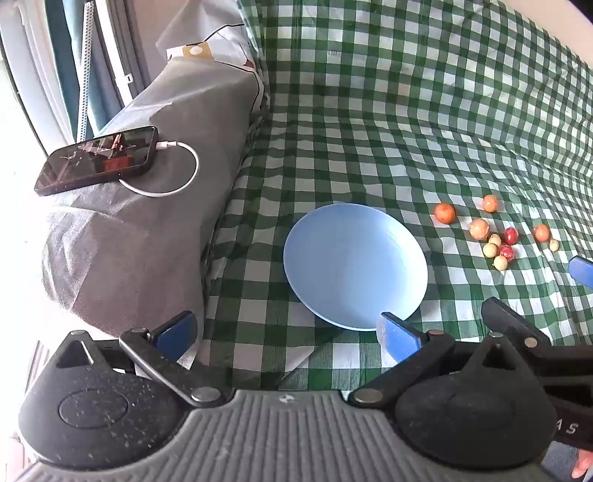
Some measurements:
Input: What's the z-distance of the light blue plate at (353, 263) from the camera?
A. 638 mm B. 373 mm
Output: B
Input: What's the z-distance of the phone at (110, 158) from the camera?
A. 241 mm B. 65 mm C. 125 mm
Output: A
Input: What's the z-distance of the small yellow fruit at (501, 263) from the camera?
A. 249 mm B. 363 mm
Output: B
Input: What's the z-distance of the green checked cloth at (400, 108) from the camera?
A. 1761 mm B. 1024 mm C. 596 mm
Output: C
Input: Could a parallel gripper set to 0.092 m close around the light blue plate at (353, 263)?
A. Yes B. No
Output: B
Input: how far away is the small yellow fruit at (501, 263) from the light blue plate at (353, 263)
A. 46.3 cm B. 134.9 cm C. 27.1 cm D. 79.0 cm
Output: C
